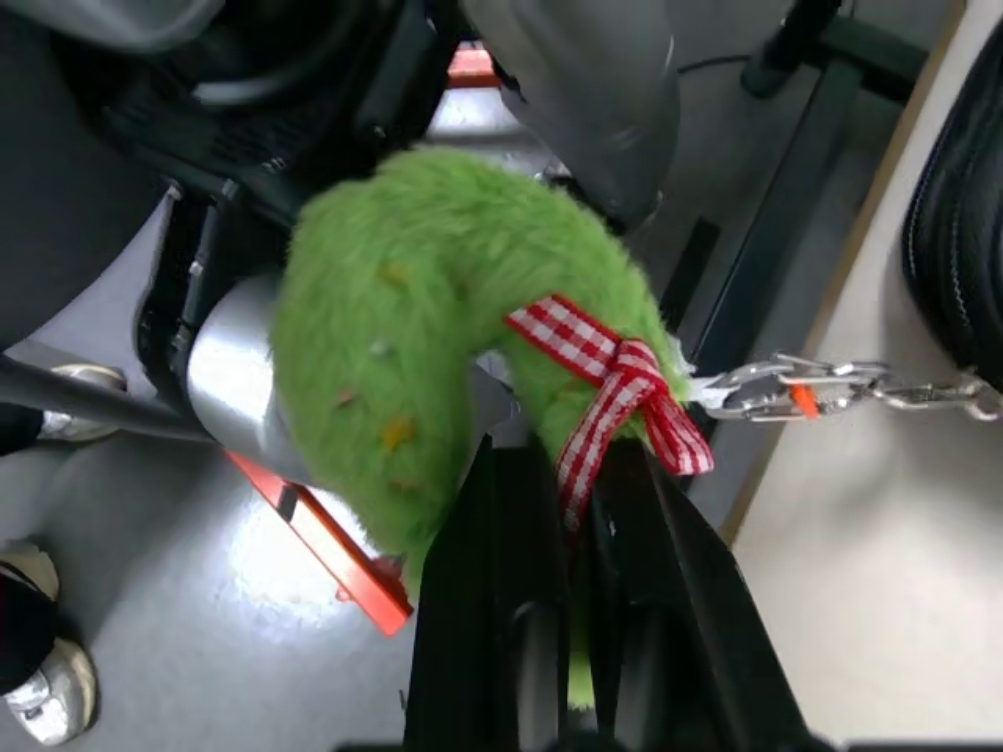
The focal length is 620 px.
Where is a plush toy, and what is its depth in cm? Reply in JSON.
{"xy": [416, 259], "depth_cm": 8.7}
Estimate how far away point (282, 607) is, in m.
0.889
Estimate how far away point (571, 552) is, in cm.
7.7
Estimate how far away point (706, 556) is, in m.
0.069
